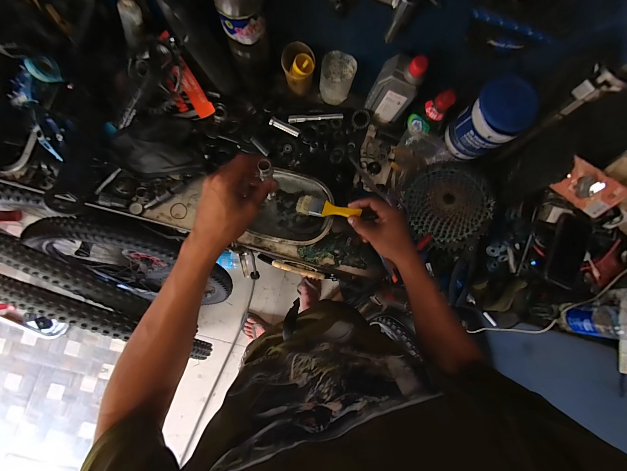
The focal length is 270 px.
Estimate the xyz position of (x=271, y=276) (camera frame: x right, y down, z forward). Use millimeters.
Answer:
(-221, 216, 1410)

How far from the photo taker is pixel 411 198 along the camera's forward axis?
607 millimetres

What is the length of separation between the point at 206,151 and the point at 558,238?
785mm

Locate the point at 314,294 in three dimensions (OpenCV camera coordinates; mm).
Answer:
(6, 300, 1343)

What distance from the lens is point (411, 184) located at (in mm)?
617

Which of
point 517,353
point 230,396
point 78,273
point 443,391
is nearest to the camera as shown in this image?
point 443,391

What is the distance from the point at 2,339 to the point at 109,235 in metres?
1.157

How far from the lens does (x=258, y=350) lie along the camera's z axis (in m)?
0.524

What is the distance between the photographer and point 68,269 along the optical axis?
70.6 centimetres

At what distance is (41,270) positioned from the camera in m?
0.684

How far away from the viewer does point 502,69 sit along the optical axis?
17.06 inches

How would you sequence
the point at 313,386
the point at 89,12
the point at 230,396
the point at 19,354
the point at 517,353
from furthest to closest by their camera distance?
the point at 19,354
the point at 517,353
the point at 89,12
the point at 230,396
the point at 313,386

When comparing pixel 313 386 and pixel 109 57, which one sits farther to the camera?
pixel 109 57

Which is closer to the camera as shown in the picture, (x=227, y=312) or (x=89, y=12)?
(x=89, y=12)

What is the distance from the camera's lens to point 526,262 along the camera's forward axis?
560 millimetres

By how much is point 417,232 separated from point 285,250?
298 millimetres

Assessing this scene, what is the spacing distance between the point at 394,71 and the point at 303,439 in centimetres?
56.1

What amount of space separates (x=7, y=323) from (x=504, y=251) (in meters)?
2.030

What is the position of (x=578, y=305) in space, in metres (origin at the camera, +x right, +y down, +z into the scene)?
(0.570, 0.150, 0.571)

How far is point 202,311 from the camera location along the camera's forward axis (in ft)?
4.472

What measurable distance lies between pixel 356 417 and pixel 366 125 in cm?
56.4

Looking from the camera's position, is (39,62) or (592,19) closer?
(592,19)

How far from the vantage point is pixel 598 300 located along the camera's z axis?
597 mm
